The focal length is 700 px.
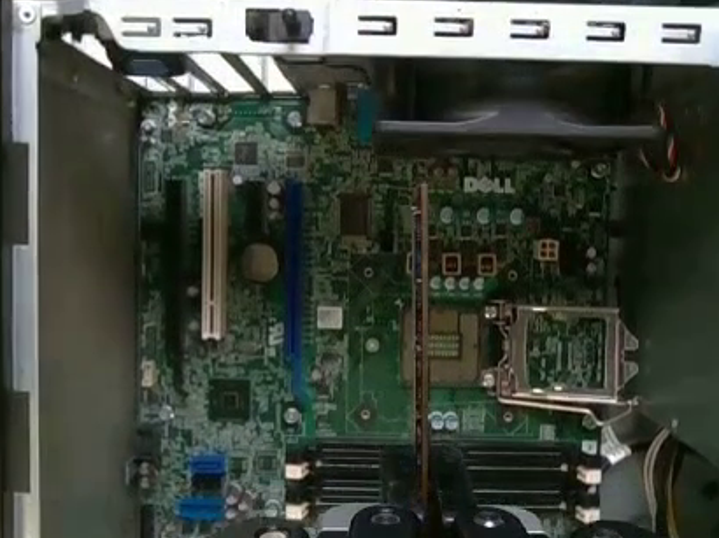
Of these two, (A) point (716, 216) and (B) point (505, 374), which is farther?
(B) point (505, 374)

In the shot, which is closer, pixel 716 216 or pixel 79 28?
pixel 79 28

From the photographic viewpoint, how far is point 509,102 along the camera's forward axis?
0.215m

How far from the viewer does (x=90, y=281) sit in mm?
316

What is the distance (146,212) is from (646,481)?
0.986 ft

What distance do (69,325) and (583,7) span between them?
0.766ft

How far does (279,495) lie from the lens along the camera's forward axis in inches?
14.62

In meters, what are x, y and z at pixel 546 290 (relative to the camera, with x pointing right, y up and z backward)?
(0.097, -0.011, -0.359)

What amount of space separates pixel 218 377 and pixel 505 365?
0.150 metres

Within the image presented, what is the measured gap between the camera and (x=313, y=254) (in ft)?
1.188

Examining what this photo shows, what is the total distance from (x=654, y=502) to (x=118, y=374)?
28.9 cm

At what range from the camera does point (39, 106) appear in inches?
8.34

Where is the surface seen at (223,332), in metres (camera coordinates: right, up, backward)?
(-0.070, -0.032, -0.360)

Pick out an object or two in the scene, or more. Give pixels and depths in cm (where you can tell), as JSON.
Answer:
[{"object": "ram", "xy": [423, 326]}, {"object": "motherboard", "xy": [339, 354], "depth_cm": 36.5}]

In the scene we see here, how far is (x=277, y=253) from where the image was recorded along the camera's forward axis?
0.361 m

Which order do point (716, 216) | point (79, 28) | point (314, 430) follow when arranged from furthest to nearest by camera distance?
point (314, 430) → point (716, 216) → point (79, 28)

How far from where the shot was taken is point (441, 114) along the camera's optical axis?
0.220 meters

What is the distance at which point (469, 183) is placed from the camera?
356mm
